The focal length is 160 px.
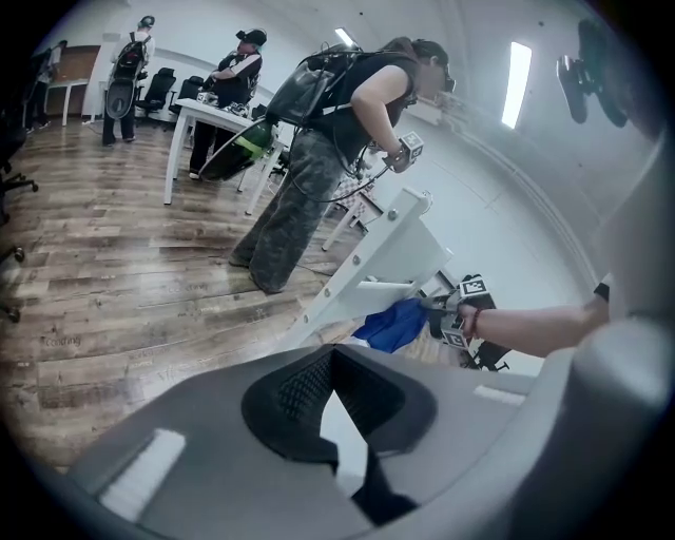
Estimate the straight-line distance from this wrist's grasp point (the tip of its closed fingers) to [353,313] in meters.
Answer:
0.205

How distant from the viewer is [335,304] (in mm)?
228

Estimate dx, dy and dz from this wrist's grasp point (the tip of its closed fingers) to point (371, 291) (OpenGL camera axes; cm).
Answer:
(6.3, 0.8, -16.7)

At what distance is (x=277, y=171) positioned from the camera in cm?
253.8

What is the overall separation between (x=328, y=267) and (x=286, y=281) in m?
0.714

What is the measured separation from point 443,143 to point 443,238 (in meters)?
2.008

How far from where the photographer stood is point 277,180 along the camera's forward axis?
2541 millimetres

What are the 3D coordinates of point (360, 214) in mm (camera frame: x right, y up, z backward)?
(547, 1009, -2994)

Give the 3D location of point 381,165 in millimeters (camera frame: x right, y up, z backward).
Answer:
(1127, 2322, -3203)

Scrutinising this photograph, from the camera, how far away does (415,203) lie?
143 mm

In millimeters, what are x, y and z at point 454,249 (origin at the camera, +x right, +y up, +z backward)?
(2282, 315, -2547)

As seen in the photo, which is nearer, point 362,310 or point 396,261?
point 396,261

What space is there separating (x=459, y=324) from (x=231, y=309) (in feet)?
3.133

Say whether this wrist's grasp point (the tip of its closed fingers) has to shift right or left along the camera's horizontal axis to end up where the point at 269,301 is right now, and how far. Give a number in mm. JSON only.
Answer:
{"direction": "left", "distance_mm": 401}

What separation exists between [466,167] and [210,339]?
4.178 m

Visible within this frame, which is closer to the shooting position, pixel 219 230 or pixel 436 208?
pixel 219 230

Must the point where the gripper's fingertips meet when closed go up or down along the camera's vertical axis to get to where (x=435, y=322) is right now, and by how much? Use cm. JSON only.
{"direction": "down", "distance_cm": 9.2}

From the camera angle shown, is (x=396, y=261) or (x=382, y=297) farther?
(x=382, y=297)

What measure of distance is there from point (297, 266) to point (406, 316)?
42.62 inches

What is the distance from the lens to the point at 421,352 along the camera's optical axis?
1619 millimetres

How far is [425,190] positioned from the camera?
2.750 meters

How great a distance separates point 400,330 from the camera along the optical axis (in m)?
0.398

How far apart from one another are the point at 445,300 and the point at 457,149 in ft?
12.363

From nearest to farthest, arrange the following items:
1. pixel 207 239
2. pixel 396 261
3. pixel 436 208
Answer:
pixel 396 261
pixel 207 239
pixel 436 208

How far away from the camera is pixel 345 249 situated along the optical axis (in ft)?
7.233

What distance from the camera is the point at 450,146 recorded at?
2297mm

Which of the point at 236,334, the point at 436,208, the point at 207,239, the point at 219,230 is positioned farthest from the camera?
the point at 436,208
